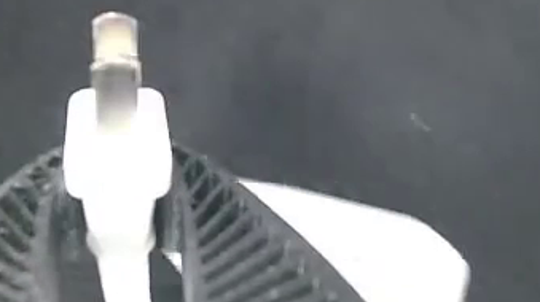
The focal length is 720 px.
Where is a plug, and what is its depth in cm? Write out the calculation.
Pixel: (115, 126)
Edge pixels: (64, 171), (171, 171)
Size in the image = 171 - 64 = 107 px
Physical size ≈ 1.8 cm
Distance = focal length × physical size / size in the image = 720 × 1.8 / 107 = 12.1 cm
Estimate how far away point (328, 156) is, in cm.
16.2
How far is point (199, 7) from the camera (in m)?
0.161
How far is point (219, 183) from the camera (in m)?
0.117
